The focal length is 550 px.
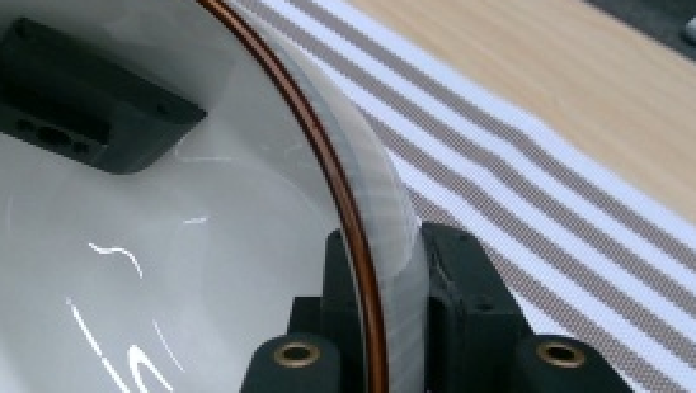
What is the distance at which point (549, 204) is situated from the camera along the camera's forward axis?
0.264 meters

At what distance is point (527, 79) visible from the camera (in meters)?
0.315

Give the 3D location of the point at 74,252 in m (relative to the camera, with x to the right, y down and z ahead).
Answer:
(-0.077, 0.016, 0.154)

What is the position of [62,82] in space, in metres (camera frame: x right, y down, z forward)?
(-0.047, -0.019, 0.092)

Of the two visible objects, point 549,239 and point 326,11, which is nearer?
point 549,239

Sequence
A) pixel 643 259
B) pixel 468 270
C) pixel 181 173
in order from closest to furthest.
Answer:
pixel 468 270 < pixel 181 173 < pixel 643 259

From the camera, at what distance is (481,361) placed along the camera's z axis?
0.071 m

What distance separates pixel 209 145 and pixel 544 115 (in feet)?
0.728

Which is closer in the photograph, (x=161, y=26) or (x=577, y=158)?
(x=161, y=26)

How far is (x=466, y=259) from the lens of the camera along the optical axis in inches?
3.49

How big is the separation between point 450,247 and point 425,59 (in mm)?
238

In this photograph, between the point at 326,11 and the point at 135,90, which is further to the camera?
the point at 326,11

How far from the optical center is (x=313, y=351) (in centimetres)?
6.9

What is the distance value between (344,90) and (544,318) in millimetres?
150

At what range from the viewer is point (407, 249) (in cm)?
8.2

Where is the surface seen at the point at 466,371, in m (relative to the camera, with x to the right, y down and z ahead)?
(0.016, 0.023, 0.071)

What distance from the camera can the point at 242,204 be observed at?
0.456ft

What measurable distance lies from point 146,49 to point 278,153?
0.033 metres

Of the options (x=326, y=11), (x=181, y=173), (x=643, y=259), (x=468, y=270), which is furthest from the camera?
(x=326, y=11)

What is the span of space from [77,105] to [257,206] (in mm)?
50

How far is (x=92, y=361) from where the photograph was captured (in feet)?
0.489

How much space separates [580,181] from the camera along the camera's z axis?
0.903 ft

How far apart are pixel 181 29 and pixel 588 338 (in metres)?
0.202
